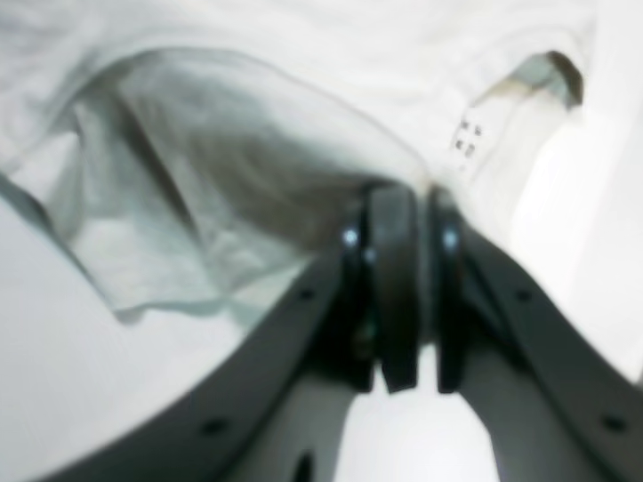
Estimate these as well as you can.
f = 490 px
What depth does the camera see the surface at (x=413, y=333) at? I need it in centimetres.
It's 9.7 centimetres away.
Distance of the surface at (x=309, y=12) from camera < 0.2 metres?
nope
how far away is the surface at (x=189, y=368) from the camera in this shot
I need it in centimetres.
I'd estimate 23.1 centimetres.
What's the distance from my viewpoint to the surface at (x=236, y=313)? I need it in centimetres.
Depth: 23.1 centimetres.
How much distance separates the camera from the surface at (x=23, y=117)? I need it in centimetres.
Approximately 20.4 centimetres.
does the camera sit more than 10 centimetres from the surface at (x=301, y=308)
nope
